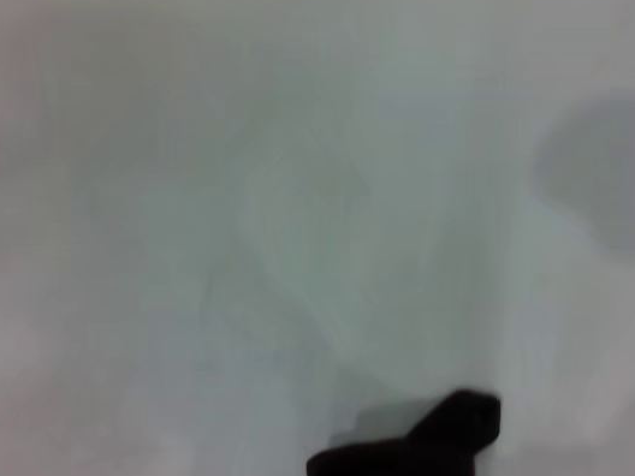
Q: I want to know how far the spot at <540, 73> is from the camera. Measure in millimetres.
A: About 268 mm from the camera.
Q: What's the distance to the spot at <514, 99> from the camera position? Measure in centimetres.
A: Roughly 26.9 cm.
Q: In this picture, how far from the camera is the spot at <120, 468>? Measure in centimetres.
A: Looks like 28.1 cm.
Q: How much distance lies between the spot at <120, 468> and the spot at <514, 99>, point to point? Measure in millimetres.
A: 204 mm or so.
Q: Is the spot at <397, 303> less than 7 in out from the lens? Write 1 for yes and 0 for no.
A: 0
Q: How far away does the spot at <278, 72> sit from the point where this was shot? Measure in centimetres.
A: About 26.9 cm.
